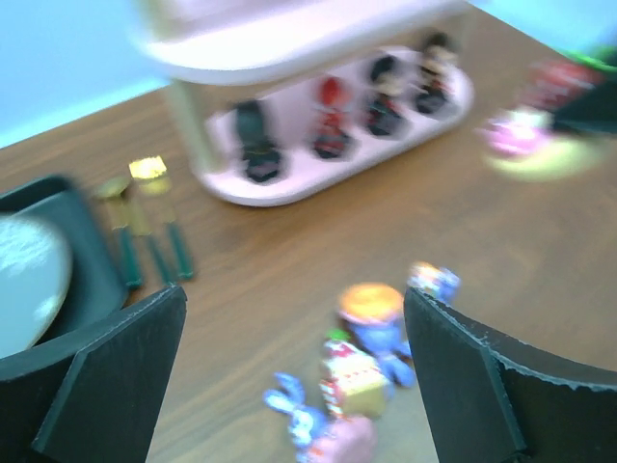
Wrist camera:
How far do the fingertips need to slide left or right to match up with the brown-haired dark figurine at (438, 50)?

15.5 cm to the right, more or less.

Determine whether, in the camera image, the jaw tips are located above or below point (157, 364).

In the camera image, the jaw tips are above point (157, 364).

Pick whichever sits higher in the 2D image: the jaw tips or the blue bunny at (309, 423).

In the 2D image, the jaw tips appear higher than the blue bunny at (309, 423).

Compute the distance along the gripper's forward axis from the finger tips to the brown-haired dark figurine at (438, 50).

36.8 cm more.

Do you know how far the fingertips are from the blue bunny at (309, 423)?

19.0 cm in a straight line.

